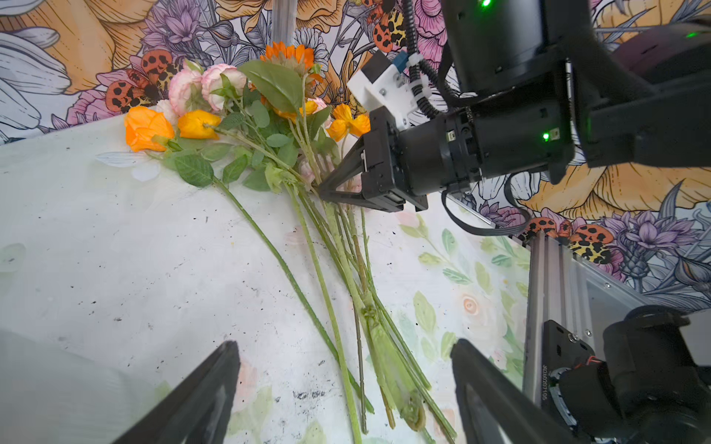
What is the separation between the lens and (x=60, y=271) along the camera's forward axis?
0.26 m

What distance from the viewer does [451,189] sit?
203 millimetres

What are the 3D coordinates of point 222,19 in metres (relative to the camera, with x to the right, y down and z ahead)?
(-0.253, -0.369, 0.502)

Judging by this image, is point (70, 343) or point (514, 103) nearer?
point (514, 103)

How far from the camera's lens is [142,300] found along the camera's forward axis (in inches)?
10.25

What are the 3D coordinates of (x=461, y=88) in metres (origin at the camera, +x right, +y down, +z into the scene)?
(0.081, -0.084, 0.177)

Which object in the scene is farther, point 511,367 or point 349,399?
point 511,367

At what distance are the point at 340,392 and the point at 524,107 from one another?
0.28 metres

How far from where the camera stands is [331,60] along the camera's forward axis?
599 millimetres

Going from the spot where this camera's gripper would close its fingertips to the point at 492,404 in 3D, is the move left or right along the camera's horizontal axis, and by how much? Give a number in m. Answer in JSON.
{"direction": "right", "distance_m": 0.041}

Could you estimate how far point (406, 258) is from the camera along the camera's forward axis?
38.8cm

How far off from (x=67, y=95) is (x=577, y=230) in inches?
35.61

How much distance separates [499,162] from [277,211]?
295 millimetres

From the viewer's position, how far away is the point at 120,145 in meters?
0.38

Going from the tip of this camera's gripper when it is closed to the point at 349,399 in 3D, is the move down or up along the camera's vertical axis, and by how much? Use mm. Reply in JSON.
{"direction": "down", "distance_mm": 124}

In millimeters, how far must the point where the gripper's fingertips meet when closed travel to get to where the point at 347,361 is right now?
207

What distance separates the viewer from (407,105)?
237mm

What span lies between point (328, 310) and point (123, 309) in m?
0.21

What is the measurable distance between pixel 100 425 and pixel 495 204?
65.7cm

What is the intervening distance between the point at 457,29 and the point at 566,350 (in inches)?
16.31

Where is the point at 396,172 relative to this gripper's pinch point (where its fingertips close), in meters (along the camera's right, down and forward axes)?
(0.037, -0.081, 0.096)

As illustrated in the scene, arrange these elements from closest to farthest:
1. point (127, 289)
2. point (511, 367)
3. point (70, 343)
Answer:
point (70, 343), point (127, 289), point (511, 367)

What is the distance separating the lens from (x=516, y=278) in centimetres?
42.3

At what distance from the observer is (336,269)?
1.129 feet

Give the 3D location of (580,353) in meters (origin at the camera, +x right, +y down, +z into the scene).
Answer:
(0.324, 0.182, 0.348)

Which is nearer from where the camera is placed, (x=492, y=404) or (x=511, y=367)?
(x=492, y=404)

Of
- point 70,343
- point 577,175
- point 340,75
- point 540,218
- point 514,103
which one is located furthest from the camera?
point 340,75
